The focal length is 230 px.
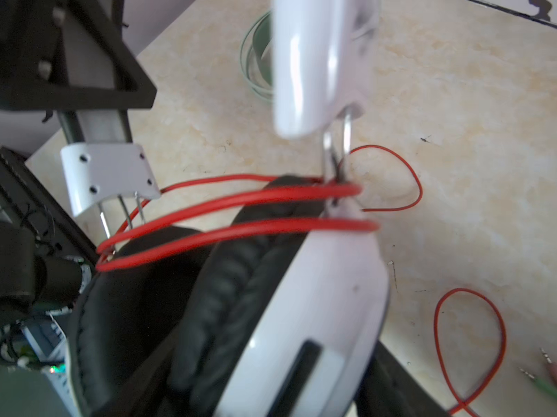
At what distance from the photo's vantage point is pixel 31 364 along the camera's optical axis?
0.283 metres

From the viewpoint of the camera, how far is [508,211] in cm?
31.4

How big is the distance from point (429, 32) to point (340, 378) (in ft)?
1.771

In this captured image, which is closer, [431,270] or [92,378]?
[92,378]

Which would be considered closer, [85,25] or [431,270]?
[85,25]

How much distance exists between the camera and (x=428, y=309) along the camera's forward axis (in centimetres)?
28.8

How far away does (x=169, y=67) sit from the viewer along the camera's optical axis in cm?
43.6

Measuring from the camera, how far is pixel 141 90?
0.137m

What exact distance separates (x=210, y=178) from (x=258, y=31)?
24.7 centimetres

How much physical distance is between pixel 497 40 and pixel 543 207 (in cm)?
27.3

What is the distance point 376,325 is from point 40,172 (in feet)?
1.814

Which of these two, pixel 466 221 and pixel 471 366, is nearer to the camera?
pixel 471 366

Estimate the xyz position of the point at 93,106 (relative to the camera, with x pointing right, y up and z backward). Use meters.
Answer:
(-0.098, 0.050, -0.117)

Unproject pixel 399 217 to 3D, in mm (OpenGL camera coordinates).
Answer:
(160, -10, -321)

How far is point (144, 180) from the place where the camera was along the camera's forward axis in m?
0.145

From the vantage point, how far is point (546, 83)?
0.363 m

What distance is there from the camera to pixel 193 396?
62 mm
